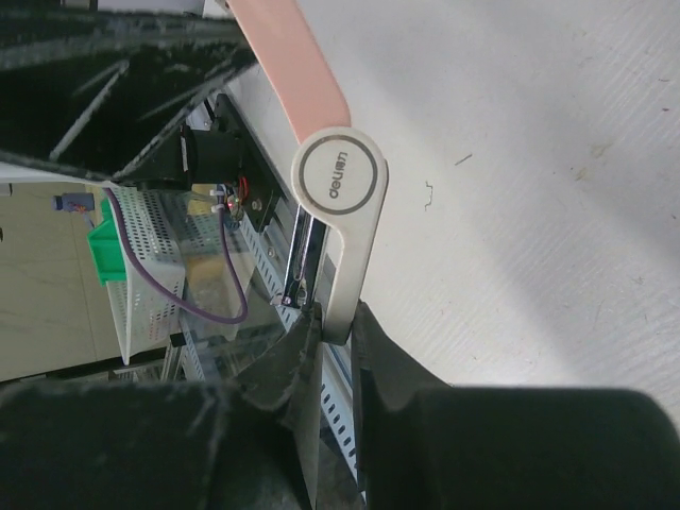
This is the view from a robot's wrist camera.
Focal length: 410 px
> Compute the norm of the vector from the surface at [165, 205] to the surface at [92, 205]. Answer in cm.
About 167.1 centimeters, straight-line.
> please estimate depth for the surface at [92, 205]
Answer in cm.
It's 218.6 centimeters away.
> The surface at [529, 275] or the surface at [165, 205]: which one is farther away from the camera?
The surface at [165, 205] is the more distant one.
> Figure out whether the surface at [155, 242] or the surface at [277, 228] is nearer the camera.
The surface at [277, 228] is the nearer one.
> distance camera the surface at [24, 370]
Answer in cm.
It's 223.8 centimeters away.
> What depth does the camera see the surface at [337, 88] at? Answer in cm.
Close to 10.9 centimeters.
